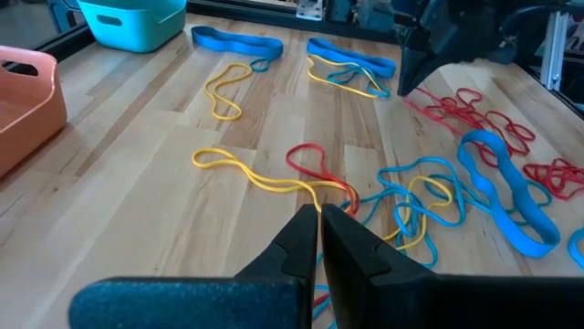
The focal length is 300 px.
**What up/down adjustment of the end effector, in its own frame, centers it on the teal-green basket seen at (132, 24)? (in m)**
You'd move 0.100 m up.

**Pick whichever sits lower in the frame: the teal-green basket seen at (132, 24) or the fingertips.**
The fingertips are lower in the frame.

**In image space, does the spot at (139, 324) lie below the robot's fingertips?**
Yes.

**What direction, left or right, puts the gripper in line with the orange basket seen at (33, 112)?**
Left, I think.

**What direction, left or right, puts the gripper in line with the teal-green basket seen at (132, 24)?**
Left, I think.

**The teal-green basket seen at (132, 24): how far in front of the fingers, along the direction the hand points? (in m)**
0.325 m forward.

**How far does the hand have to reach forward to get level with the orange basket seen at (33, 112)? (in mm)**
I'd say 140 mm.

